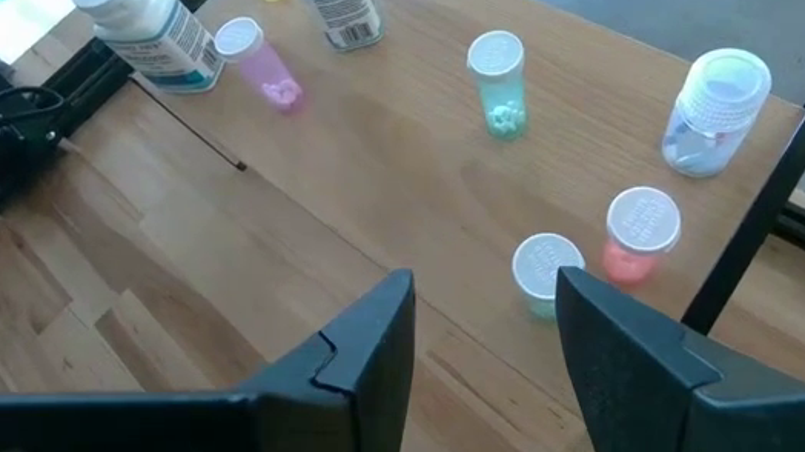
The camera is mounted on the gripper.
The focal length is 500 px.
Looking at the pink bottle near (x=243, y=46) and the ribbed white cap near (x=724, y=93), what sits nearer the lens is the ribbed white cap.
